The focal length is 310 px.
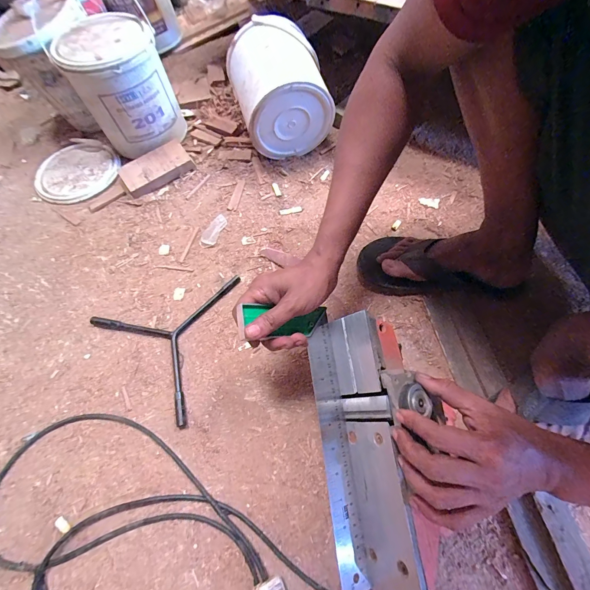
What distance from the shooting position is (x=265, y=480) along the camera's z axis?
1.400 feet

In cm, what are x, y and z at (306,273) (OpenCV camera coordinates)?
(1.3, -2.4, 34.7)

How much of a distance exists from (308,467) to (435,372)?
233mm

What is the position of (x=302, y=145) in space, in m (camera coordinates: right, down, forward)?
(0.018, -0.330, 0.688)

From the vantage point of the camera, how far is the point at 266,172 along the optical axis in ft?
2.272

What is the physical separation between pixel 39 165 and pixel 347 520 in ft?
3.115

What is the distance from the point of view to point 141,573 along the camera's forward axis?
39.1 cm

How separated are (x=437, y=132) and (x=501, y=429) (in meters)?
0.709

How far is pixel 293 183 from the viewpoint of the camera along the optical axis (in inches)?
26.63

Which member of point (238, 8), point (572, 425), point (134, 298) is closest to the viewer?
point (572, 425)

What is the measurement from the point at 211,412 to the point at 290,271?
263 millimetres

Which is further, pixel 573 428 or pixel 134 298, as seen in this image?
pixel 134 298

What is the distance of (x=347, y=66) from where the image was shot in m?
0.895

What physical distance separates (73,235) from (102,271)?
124mm

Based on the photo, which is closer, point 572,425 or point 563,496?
point 563,496

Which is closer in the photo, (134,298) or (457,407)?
(457,407)

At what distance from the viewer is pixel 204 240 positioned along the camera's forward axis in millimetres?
610

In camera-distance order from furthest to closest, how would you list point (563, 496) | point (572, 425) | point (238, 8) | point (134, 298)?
point (238, 8), point (134, 298), point (572, 425), point (563, 496)

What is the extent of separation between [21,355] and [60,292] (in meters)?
0.119

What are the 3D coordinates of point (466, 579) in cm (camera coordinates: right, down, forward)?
(20.0, 33.1, 36.8)

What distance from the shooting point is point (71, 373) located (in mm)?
510

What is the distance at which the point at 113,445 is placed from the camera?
0.457m

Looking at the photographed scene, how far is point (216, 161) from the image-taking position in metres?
0.714
